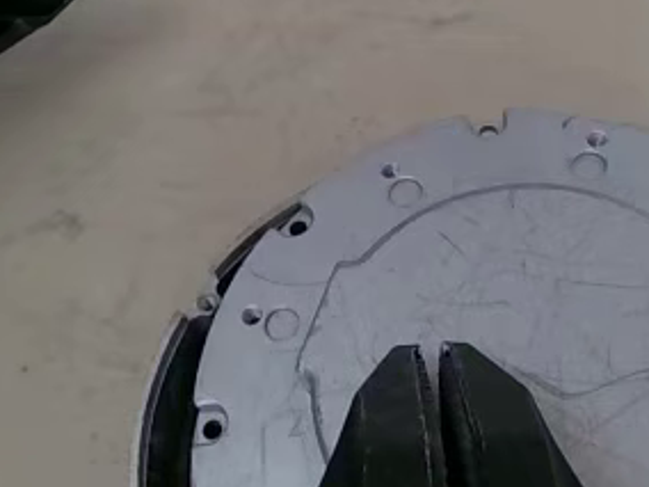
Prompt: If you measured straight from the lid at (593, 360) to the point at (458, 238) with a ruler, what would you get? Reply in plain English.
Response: The distance is about 0.022 meters.

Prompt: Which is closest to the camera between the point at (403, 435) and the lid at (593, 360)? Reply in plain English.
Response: Looks like the point at (403, 435).

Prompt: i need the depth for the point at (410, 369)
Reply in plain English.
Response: I'd estimate 0.096 meters.

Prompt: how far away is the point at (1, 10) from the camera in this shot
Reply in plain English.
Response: Around 0.175 meters.

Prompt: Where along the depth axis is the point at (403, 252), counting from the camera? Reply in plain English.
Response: Looks like 0.113 meters.

